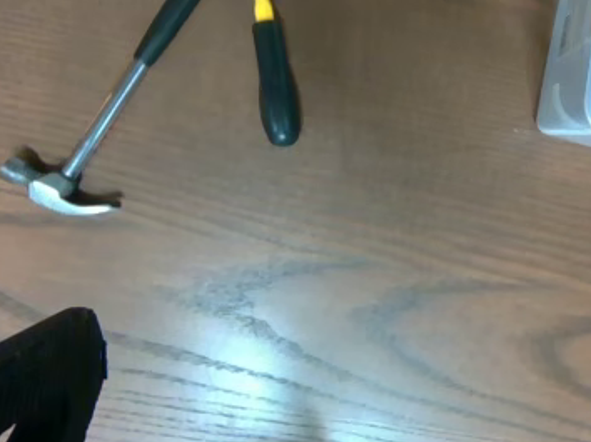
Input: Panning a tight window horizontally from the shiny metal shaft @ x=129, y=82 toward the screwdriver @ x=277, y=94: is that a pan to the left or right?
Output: right
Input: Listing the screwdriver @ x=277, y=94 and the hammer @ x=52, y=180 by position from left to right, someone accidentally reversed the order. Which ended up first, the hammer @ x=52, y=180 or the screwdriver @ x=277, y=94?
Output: the screwdriver
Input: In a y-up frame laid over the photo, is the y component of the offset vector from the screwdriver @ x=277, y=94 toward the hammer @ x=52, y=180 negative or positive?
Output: negative
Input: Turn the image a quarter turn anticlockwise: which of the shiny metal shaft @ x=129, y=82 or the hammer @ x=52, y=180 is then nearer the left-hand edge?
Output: the shiny metal shaft
